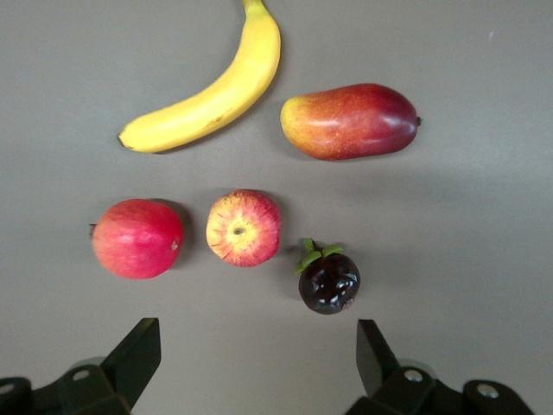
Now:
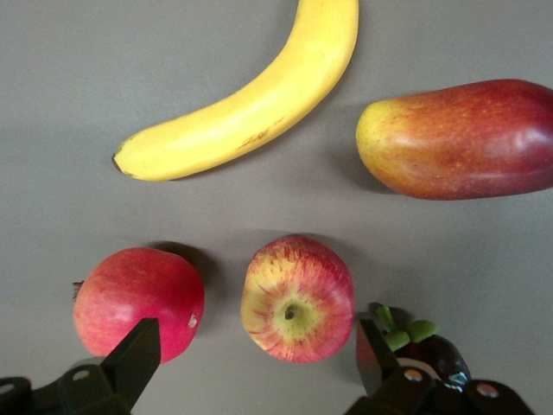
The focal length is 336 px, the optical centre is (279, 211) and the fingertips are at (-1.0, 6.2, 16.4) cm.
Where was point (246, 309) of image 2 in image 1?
[209, 230]
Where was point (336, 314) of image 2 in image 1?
[266, 230]
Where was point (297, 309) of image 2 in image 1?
[242, 229]
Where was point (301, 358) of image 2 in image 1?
[246, 261]
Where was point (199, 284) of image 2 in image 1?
[178, 222]
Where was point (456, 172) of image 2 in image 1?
[337, 139]
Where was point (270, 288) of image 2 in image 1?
[224, 213]
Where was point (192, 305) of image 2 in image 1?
[174, 235]
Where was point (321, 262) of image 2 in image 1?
[257, 198]
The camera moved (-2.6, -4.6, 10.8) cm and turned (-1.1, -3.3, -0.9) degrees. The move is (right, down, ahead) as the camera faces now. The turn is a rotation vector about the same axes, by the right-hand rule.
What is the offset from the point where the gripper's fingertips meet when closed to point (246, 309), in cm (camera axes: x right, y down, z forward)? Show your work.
In image 1: (209, 230)
Lens distortion: small
Corrected for the turn = (209, 230) rotated by (1.1, 3.3, 0.9) degrees = (229, 222)
Parallax in y = 222 - 309 = -87 px
Pixels from centre = 222 - 211 = 11 px
Depth = (focal length · move down - pixels from centre · move ahead) / parallax = (336 · (-4.6) - 11 · 10.8) / (-87) = (-1545.6 - 118.8) / (-87) = -1664.4 / (-87) = 19.1 cm
Right of the camera = (x - centre x) · depth / focal length = (246 - 279) · 19.1 / 336 = -1.9 cm
Down from the camera = (y - centre y) · depth / focal length = (309 - 211) · 19.1 / 336 = 5.6 cm
From the fingertips = (right, down, depth) - fingertips = (-1.9, 5.6, 19.1) - (-1.0, 6.2, 16.4) = (-0.9, -0.6, 2.7) cm
Would the fingertips close on that exact spot? no
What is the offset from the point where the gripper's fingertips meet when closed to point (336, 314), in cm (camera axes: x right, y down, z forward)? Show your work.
In image 1: (266, 230)
Lens distortion: small
Corrected for the turn = (266, 230) rotated by (1.1, 3.3, 0.9) degrees = (285, 223)
Parallax in y = 223 - 314 = -91 px
Pixels from centre = 223 - 211 = 12 px
Depth = (focal length · move down - pixels from centre · move ahead) / parallax = (336 · (-4.6) - 12 · 10.8) / (-91) = (-1545.6 - 129.6) / (-91) = -1675.2 / (-91) = 18.4 cm
Right of the camera = (x - centre x) · depth / focal length = (336 - 279) · 18.4 / 336 = 3.1 cm
Down from the camera = (y - centre y) · depth / focal length = (314 - 211) · 18.4 / 336 = 5.6 cm
From the fingertips = (right, down, depth) - fingertips = (3.1, 5.6, 18.4) - (-1.0, 6.2, 16.4) = (4.1, -0.6, 2.0) cm
Would the fingertips close on that exact spot? no
